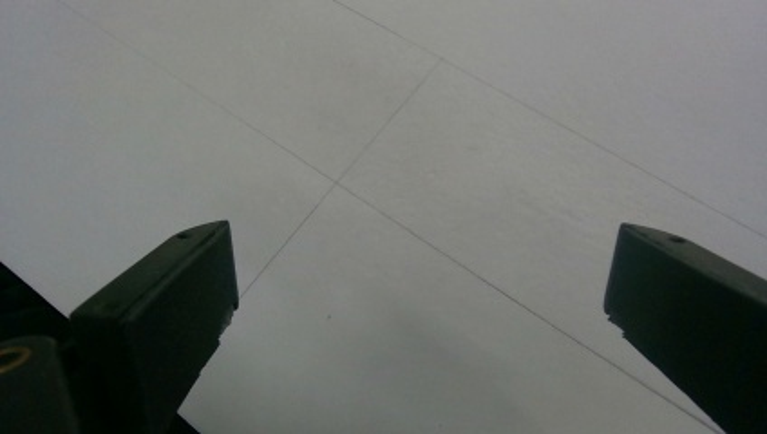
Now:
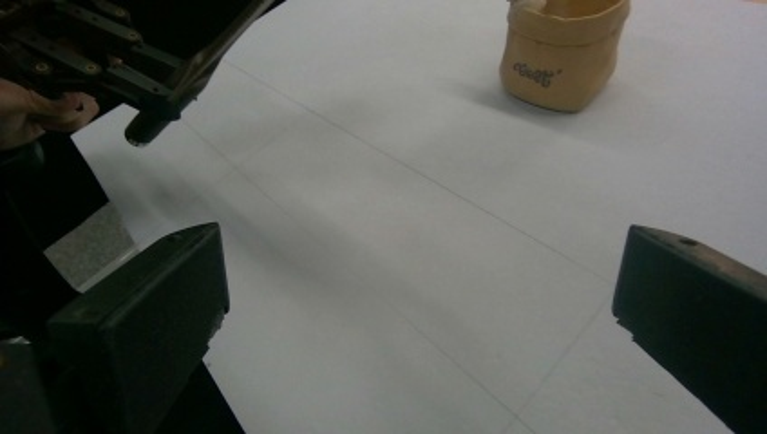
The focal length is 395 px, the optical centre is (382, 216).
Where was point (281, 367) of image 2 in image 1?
[38, 168]
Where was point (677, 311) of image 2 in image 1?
on the gripper
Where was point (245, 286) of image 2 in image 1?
out of view
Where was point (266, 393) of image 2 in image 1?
[17, 199]
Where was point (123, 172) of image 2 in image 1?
out of view
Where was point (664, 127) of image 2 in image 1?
out of view
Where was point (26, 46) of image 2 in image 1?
out of view
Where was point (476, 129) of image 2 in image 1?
out of view
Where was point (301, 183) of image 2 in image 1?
out of view
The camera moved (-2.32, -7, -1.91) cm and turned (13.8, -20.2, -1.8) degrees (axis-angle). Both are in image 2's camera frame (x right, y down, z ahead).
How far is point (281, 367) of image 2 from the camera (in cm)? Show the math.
Match in image 1: (38, 168)
Lens distortion: small
Corrected for the turn = (38, 168) rotated by (-13.8, 20.2, 1.8) degrees = (232, 258)
Shift in y = 258 - 367 = -109 px
Pixels from centre = 258 - 216 = 42 px
Depth = (focal length * move down - pixels from centre * move ahead) / shift = (395 * (-7) - 42 * (-1.91)) / (-109) = (-2765 - (-80.22)) / (-109) = -2684.78 / (-109) = 24.6 cm
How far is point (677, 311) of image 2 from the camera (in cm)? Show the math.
Match in image 1: it moves with the camera, so can't triangulate
Depth ≈ 7.6 cm
